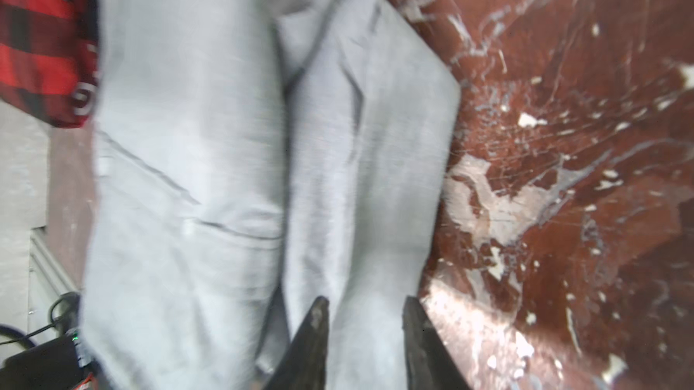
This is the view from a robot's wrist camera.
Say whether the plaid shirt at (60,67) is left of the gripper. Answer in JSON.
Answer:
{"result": true}
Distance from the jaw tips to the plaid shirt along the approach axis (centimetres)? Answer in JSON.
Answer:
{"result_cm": 22.0}
